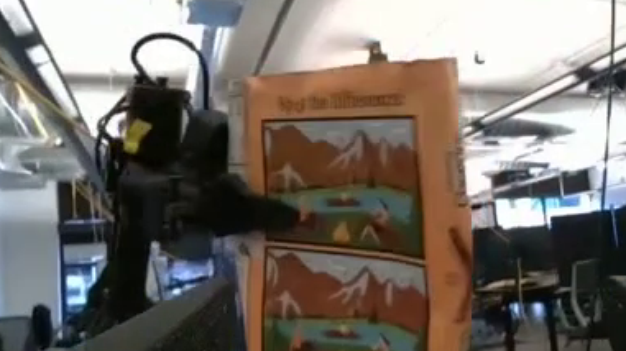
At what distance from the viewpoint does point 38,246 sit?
497.6 centimetres

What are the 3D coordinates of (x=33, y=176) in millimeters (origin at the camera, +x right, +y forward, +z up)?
(-2474, 5109, -18)

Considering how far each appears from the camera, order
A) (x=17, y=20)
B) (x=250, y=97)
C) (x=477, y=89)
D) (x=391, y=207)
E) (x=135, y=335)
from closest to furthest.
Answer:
1. (x=135, y=335)
2. (x=391, y=207)
3. (x=250, y=97)
4. (x=17, y=20)
5. (x=477, y=89)

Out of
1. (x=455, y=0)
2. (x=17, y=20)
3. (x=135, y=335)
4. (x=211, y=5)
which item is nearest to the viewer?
(x=135, y=335)

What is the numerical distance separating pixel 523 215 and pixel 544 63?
4.516ft

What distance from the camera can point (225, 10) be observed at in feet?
8.97

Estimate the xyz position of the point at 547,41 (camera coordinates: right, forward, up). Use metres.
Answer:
(1.807, 3.974, 1.032)

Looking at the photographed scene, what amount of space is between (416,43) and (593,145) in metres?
2.14

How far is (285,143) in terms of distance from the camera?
47.9 centimetres

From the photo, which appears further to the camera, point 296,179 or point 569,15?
point 569,15

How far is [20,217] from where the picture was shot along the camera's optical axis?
501.1cm

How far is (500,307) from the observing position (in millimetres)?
4607

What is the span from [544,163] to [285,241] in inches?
191.45

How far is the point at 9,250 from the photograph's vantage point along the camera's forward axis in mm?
4938

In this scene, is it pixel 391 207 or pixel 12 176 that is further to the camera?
pixel 12 176

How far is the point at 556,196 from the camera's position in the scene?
4.73m

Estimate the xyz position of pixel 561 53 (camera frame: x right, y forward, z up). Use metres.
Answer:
(1.999, 4.149, 0.990)

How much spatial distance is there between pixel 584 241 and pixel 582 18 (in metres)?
2.03

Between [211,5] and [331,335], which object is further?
[211,5]

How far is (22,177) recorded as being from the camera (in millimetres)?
5094

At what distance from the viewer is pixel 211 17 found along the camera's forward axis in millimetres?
2781

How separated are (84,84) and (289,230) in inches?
156.37

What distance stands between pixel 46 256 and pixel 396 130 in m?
5.18
